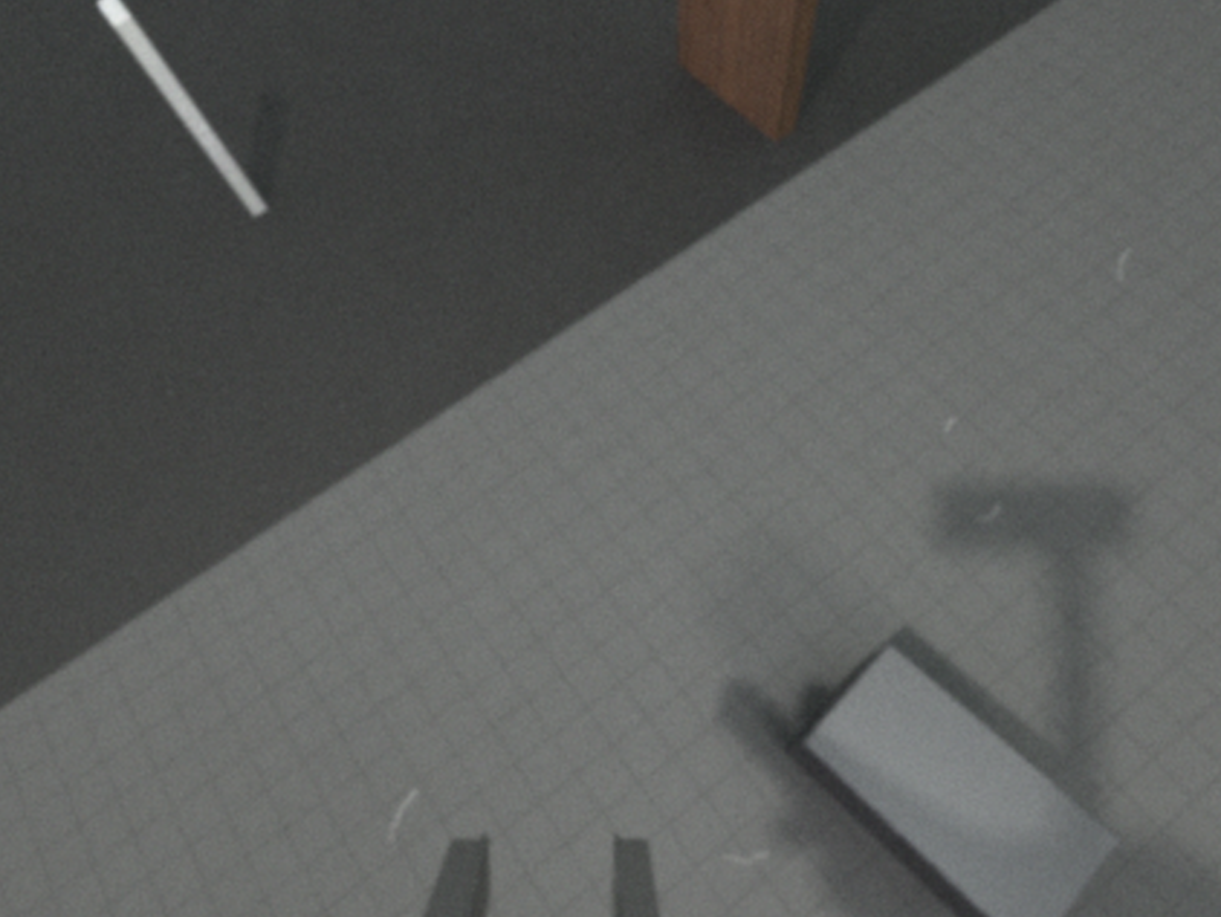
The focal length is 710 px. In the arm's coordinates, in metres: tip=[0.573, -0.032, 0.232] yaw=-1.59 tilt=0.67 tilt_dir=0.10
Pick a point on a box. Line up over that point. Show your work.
Box: at (953, 802)
Going straight down, the gripper lands at: (612, 826)
Offset right in the picture ≈ 0.106 m
Offset up in the picture ≈ 0.010 m
Picture right, in the arm's axes = (cos(yaw), sin(yaw)) = (cos(-1.59), sin(-1.59)) = (-0.019, -1.000)
Picture up, in the arm's axes = (-sin(yaw), cos(yaw)) = (1.000, -0.019)
Move = offset right × picture right + offset up × picture up = 0.106 × (-0.019, -1.000) + 0.010 × (1.000, -0.019) = (0.008, -0.106) m
Goal = tip + move = (0.573, -0.032) + (0.008, -0.106) = (0.581, -0.138) m
Distance to move = √(0.008² + (-0.106)²) = 0.106 m
Lined up before the move (within 0.02 m)? 0.106 ≥ 0.02, so no
